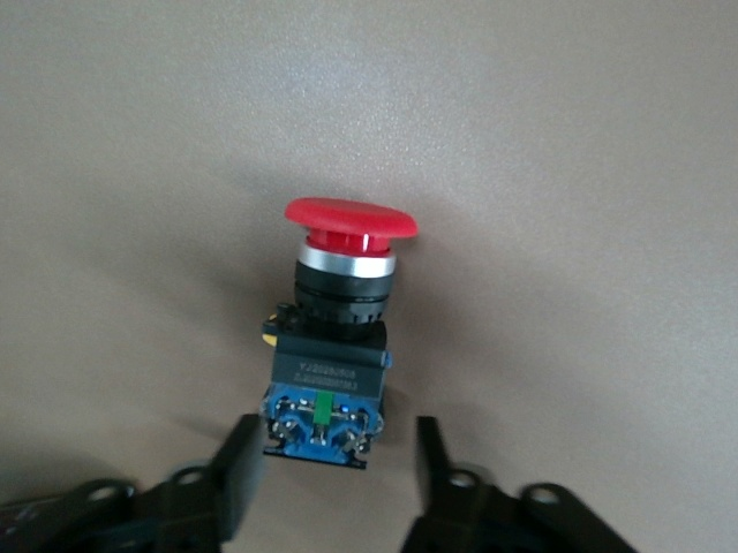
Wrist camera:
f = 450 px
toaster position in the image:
no toaster in view
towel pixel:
not visible
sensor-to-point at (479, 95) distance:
14.3 centimetres
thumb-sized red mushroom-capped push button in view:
YES
